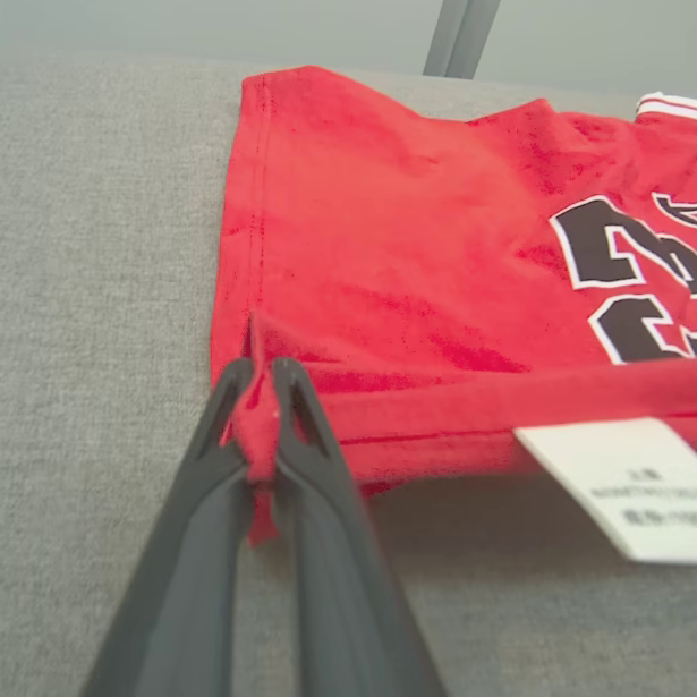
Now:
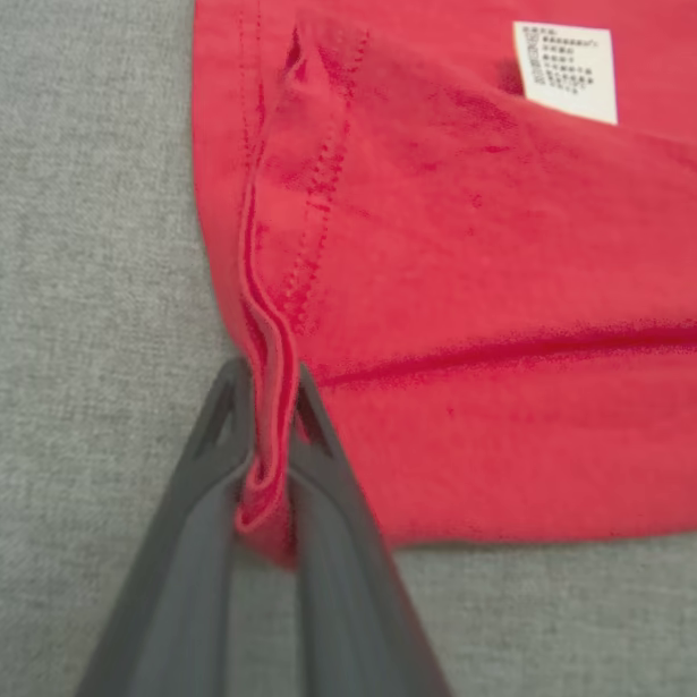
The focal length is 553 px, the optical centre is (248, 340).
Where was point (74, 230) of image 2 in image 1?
[10, 561]
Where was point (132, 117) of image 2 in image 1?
[56, 440]
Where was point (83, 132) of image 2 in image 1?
[15, 462]
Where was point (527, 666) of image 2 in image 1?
out of view
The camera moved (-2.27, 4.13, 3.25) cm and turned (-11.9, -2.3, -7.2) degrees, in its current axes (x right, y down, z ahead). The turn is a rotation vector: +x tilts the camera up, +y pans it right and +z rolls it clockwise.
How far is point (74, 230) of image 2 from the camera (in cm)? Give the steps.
Same point in image 1: (10, 561)
Lens distortion: small
Without the rotation = (10, 561) rotated by (11.9, 2.3, 7.2) degrees = (30, 407)
Disparity in y = 407 - 230 = 177 px
Pixels from centre = 407 - 340 = 67 px
Depth = (focal length * move down - pixels from centre * move ahead) / disparity = (553 * 4.13 - 67 * 3.25) / 177 = (2283.89 - 217.75) / 177 = 2066.14 / 177 = 11.7 cm
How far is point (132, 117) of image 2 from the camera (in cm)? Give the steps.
Same point in image 1: (56, 440)
Lens distortion: small
Without the rotation = (56, 440) rotated by (11.9, 2.3, 7.2) degrees = (79, 301)
Disparity in y = 301 - 117 = 184 px
Pixels from centre = 301 - 340 = -39 px
Depth = (focal length * move down - pixels from centre * move ahead) / disparity = (553 * 4.13 - (-39) * 3.25) / 184 = (2283.89 - (-126.75)) / 184 = 2410.64 / 184 = 13.1 cm
